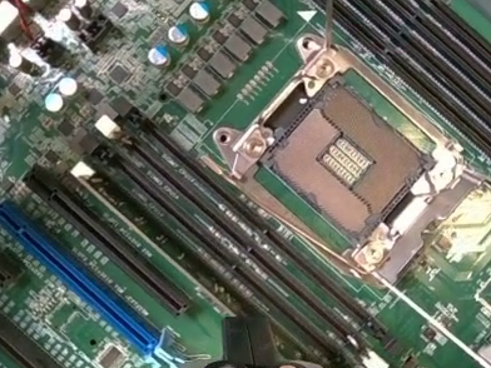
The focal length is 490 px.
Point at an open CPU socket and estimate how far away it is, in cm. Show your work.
Pixel: (342, 150)
Opposite edges: (297, 118), (396, 203)
Size in pixels = sqrt((396 - 297)**2 + (203 - 118)**2) = 130 px
Physical size ~ 5.8 cm
Distance = focal length * physical size / size in pixels = 490 * 5.8 / 130 = 21.9 cm
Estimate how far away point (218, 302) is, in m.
0.22
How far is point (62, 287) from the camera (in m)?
0.22
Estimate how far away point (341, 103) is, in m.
0.22
